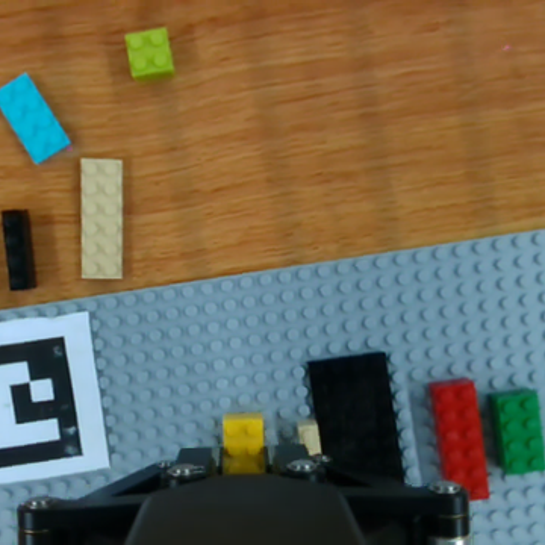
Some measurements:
### If a grasp were aimed at the exact centre of this view, on which side of the gripper would the green block located at 516,415 be, left or right?
right

### If the black block located at 351,392 and the green block located at 516,415 traded places, would the green block located at 516,415 then be on the left or right of the black block located at 351,392 in the photo?
left

### To avoid crossing, the arm entering from the image's right edge should take which object, the black block located at 351,392 or the grey baseplate?
the grey baseplate

### Working up from the photo's lower edge, would the grey baseplate be met later than the black block located at 351,392?
yes

### Suppose the grey baseplate gets nudged to the left in the picture; would it end up more centred?
yes

